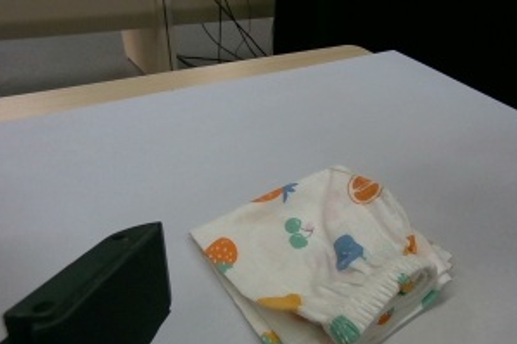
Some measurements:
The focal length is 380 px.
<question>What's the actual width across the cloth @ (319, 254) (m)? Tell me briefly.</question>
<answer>Somewhere near 0.137 m.</answer>
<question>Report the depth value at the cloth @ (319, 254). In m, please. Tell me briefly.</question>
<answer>Depth: 0.266 m.</answer>
